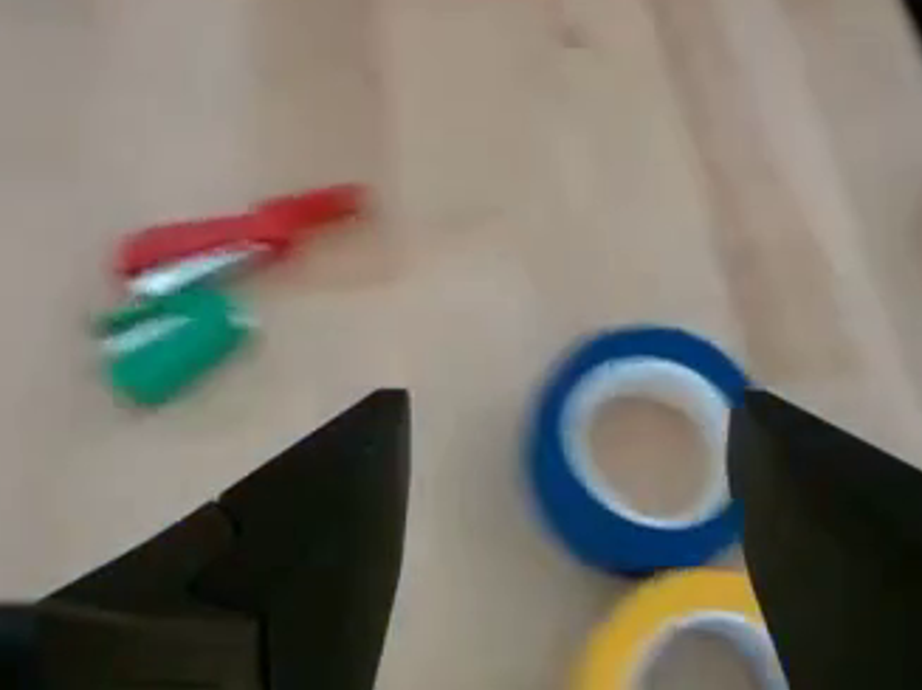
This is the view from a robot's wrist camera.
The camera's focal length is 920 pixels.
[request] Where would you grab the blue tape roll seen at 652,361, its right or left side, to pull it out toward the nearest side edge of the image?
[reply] right
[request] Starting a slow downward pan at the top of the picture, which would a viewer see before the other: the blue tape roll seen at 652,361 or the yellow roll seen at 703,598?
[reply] the blue tape roll
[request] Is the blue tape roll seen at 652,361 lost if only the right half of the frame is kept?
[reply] no
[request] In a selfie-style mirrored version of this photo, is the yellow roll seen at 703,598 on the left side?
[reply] yes
